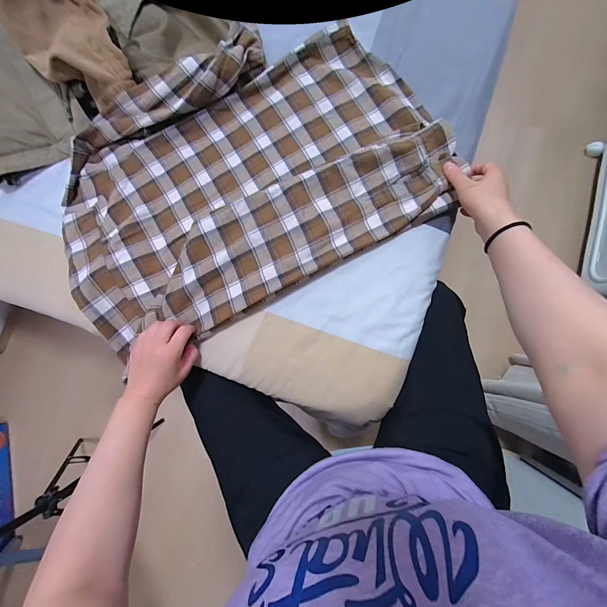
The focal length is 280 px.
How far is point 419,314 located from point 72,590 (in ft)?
1.75

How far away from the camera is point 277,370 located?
49.2cm

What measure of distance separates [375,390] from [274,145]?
1.544 feet

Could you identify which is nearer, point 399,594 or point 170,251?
point 399,594

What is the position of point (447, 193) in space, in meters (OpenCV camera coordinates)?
(0.244, -0.186, 0.481)

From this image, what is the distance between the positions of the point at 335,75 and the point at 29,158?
60.7cm

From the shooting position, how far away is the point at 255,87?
53.0cm

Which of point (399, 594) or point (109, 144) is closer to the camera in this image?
point (399, 594)

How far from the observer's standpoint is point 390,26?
53.9cm

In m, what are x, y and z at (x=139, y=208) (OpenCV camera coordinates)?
(-0.303, -0.174, 0.523)

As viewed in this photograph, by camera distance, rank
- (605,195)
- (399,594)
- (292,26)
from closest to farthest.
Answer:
1. (399,594)
2. (292,26)
3. (605,195)

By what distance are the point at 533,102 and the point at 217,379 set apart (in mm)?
1561

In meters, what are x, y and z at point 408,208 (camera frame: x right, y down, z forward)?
(0.178, -0.162, 0.482)

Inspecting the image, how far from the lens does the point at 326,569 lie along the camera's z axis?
0.700ft

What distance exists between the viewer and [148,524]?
1119 mm

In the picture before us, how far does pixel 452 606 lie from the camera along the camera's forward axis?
16.6 centimetres

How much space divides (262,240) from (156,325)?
224 mm

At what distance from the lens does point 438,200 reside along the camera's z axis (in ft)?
1.58

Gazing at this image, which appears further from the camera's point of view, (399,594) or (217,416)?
(217,416)

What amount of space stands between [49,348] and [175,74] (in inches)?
56.80

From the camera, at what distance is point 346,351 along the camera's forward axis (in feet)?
1.57

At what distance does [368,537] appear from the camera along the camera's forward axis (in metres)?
0.23

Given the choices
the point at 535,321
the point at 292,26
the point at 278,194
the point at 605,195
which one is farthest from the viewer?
the point at 605,195
